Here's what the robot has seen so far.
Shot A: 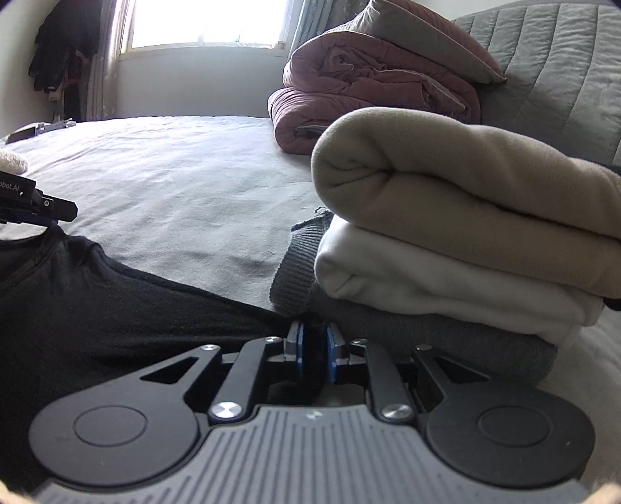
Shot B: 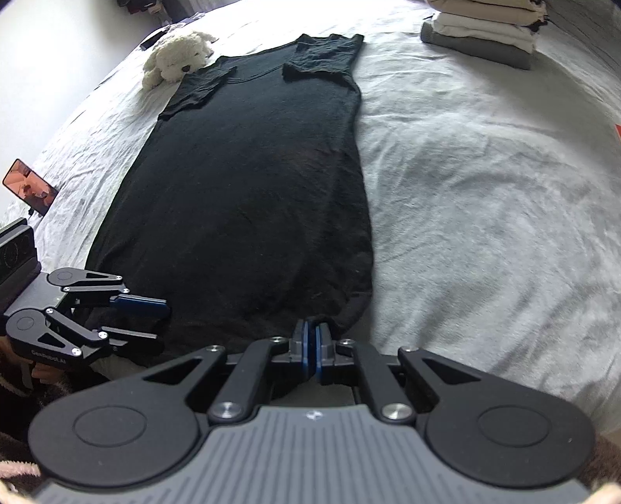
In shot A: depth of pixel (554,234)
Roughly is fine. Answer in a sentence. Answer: Seen from the camera, pixel (554,234) lies at a depth of 97 mm.
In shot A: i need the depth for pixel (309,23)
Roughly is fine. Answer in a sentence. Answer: The scene depth at pixel (309,23) is 1576 mm.
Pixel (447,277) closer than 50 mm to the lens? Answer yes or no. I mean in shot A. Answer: no
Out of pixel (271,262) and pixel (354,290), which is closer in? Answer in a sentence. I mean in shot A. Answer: The nearer to the camera, of pixel (271,262) and pixel (354,290), is pixel (354,290).
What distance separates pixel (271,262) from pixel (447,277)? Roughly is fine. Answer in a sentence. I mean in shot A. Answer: The vector from pixel (271,262) to pixel (447,277) has a length of 134 mm.
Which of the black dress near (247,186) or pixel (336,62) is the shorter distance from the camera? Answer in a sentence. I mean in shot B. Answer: Between the black dress near (247,186) and pixel (336,62), the one more in the foreground is the black dress near (247,186).
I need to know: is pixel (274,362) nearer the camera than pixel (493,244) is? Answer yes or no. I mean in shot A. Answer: yes
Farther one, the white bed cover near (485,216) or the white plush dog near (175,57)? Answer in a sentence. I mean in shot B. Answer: Between the white plush dog near (175,57) and the white bed cover near (485,216), the one that lies farther from the camera is the white plush dog.
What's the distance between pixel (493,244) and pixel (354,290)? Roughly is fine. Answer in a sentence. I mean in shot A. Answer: Taking depth into account, pixel (493,244) and pixel (354,290) are 75 mm apart.
